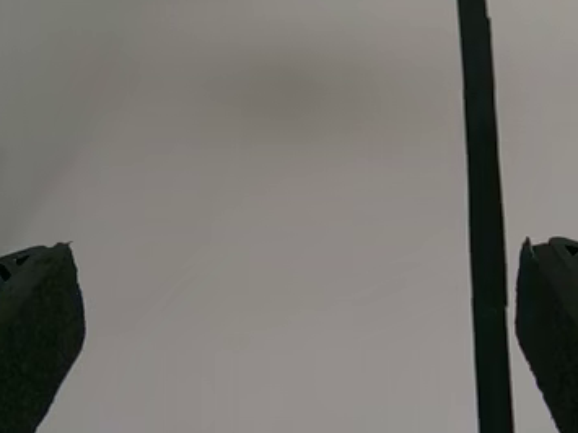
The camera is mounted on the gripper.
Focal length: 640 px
* **viewer distance to the surface at 256,69:** 40.9 cm
* **3D dist the surface at 365,36 to the surface at 178,339:** 21.6 cm
* **the surface at 375,218 distance to camera:** 36.8 cm
* **depth reading for the surface at 90,261:** 39.5 cm
